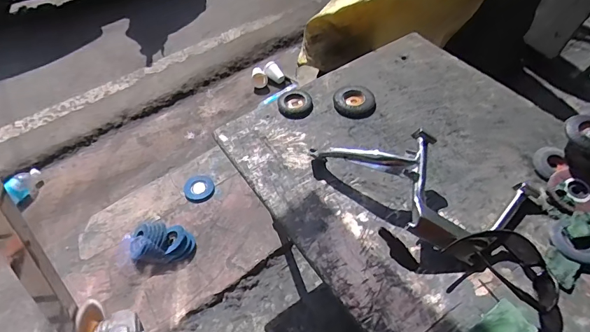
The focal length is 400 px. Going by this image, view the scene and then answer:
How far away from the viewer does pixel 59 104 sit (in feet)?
6.041

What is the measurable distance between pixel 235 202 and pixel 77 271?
1.624ft

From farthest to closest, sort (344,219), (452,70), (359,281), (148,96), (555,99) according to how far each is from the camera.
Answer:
(148,96) > (555,99) > (452,70) > (344,219) > (359,281)

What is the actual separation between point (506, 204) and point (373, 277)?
318 mm

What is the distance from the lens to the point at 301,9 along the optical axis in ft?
7.397

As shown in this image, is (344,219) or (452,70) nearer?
(344,219)

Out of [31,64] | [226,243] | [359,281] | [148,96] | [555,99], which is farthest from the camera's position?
[31,64]

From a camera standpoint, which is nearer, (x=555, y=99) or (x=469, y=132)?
(x=469, y=132)

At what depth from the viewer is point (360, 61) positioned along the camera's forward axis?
1.082 metres

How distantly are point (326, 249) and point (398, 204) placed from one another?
183mm

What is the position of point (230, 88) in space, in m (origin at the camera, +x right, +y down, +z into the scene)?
(-0.312, -0.375, 1.940)

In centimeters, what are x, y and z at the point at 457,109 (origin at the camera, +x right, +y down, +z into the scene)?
(39.5, -13.7, 97.2)

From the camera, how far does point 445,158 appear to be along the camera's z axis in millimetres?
884

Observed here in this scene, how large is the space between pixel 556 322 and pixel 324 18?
1.082m

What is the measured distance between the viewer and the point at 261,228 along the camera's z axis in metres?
1.237

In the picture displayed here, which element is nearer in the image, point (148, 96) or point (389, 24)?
point (389, 24)

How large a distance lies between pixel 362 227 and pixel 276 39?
61.79 inches

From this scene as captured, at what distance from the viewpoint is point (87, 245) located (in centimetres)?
121.2

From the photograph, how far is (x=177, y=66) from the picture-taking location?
1997mm

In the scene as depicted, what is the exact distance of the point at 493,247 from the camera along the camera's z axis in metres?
0.757

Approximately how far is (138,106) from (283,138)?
1.142 meters

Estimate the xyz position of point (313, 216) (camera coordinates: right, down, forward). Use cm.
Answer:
(3.9, 10.2, 81.6)

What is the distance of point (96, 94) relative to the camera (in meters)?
1.883
